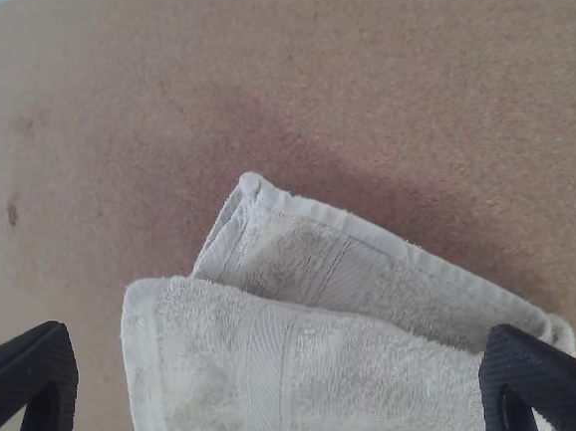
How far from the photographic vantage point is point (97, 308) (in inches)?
13.99

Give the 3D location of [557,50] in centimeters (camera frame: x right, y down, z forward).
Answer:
(13.9, -8.6, 23.8)

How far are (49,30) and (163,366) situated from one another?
11.48 inches

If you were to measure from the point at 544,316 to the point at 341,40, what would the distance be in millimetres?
181

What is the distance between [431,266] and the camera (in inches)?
10.42

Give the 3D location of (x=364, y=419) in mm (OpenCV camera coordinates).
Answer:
(36, 96, 242)

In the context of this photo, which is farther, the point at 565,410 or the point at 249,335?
the point at 249,335

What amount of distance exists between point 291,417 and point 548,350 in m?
0.197

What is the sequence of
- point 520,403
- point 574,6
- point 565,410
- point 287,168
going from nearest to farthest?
1. point 565,410
2. point 520,403
3. point 574,6
4. point 287,168

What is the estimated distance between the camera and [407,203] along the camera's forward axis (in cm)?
27.4

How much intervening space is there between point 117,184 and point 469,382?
0.250 m

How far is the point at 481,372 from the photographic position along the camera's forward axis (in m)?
0.100

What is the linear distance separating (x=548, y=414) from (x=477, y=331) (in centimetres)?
19.7

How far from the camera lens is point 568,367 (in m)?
0.068

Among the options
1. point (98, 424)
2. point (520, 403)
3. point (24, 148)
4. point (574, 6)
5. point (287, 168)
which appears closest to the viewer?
point (520, 403)

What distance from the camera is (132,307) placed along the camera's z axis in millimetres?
271

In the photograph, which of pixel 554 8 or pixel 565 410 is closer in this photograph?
pixel 565 410

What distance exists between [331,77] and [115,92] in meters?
0.156

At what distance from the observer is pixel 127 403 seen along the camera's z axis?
0.345 metres

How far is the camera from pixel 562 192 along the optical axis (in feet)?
0.791

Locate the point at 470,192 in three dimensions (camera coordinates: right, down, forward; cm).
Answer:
(9.1, -1.2, 26.1)

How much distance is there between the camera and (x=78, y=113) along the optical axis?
1.204 feet

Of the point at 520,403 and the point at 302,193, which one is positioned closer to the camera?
the point at 520,403
